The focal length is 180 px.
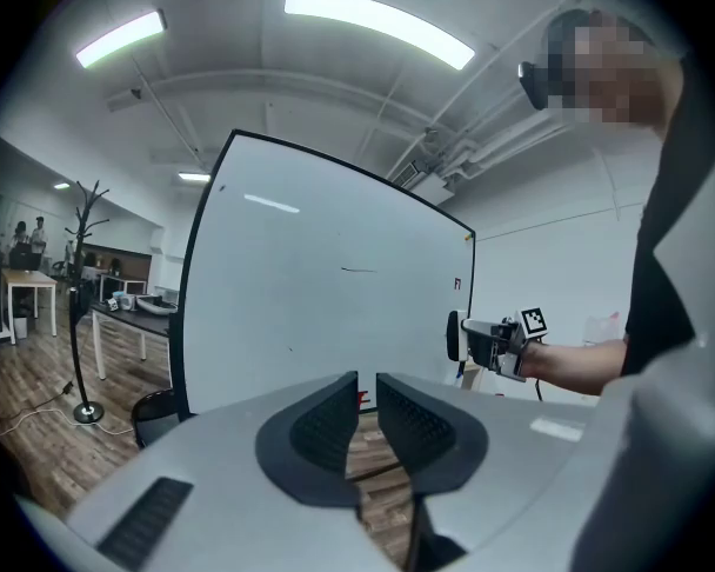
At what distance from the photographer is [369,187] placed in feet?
1.997

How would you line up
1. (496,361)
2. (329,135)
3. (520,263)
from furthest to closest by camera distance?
(329,135) > (520,263) > (496,361)

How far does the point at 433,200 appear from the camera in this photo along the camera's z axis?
8.119 ft

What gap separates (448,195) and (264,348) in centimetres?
285.8

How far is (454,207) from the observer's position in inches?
92.87

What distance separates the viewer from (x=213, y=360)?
0.398 metres

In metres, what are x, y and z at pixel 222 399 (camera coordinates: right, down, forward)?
(-0.400, 0.336, 0.400)

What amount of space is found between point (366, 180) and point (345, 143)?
2550mm

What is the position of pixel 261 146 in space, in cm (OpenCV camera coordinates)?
(-30.7, -44.4, 44.1)

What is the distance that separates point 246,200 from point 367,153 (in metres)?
2.820

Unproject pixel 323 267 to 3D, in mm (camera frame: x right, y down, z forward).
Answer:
(-103, -56, 538)

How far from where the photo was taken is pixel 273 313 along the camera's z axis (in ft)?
1.555

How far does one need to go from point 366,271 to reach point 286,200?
1.117 ft

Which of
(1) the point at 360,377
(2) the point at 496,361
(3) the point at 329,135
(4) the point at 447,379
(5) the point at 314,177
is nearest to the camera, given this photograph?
(2) the point at 496,361

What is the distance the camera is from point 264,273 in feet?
1.521

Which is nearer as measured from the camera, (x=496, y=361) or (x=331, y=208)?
(x=496, y=361)

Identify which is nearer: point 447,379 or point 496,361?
point 496,361

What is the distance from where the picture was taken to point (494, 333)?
30.0 cm

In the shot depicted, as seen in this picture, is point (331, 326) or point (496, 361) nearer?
point (496, 361)

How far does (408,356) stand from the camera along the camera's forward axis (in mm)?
686

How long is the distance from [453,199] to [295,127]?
104.42 inches

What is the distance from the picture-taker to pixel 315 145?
242.4cm

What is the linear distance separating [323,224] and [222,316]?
39.9 centimetres
